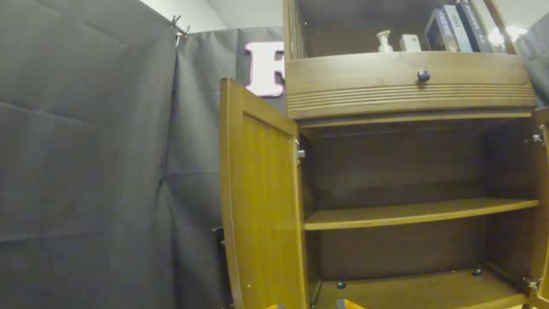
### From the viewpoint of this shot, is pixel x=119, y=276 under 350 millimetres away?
no

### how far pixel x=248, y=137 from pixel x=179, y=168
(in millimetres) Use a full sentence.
The Euclidean distance from pixel x=248, y=137 to pixel x=179, y=168 measures 863 millimetres.

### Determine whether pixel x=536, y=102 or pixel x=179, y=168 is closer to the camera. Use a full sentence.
The nearer to the camera, of pixel x=536, y=102 and pixel x=179, y=168, is pixel x=536, y=102.

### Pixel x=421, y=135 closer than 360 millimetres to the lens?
no

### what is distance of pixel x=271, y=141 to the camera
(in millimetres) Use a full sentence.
Pixel x=271, y=141 has a depth from the camera of 506 millimetres.

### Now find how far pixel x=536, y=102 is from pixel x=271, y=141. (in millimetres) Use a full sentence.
The 3D distance between pixel x=271, y=141 and pixel x=536, y=102 comes to 630 millimetres.

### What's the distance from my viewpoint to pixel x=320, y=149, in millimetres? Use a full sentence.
Pixel x=320, y=149 is at a depth of 936 millimetres.

